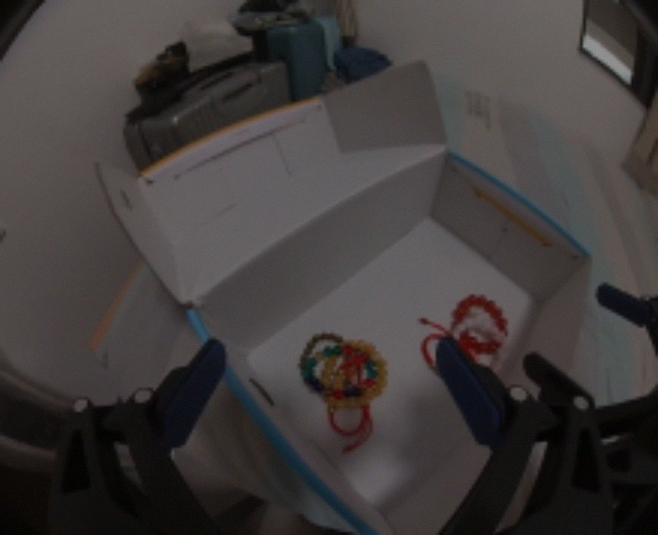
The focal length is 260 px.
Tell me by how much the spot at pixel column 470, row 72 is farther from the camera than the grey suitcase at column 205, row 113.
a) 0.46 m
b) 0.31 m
b
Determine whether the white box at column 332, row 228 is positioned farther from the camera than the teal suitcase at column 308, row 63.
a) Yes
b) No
b
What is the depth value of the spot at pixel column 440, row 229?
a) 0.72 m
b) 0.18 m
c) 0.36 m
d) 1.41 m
c
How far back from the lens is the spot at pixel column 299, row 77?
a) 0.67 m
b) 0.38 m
a
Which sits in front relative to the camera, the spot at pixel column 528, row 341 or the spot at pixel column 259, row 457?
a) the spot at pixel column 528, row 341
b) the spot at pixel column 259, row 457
b
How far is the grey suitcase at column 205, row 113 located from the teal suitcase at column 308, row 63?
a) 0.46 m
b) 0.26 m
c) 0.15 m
a
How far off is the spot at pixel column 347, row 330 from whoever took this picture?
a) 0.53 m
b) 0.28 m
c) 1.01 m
b
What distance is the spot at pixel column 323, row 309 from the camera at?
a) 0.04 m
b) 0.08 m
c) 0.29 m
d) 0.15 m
c
